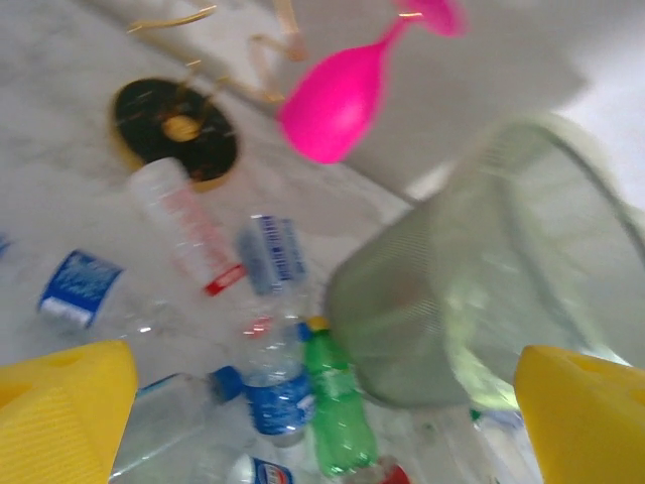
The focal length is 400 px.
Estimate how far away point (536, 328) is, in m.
0.25
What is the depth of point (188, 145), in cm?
46.7
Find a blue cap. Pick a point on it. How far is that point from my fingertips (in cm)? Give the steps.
Where the fingertips would meet: at (325, 363), depth ≈ 9.5 cm
Blue cap: at (227, 383), depth ≈ 35.5 cm
Ahead = object depth − fingertip depth = 35.5 − 9.5 = 26.0 cm
Right of the fingertips ≈ -8.6 cm
Down from the fingertips ≈ 10.0 cm
Distance = √(ahead² + right² + down²) = √(26.0² + (-8.6)² + 10.0²) = 29.2 cm
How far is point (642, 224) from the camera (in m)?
0.42
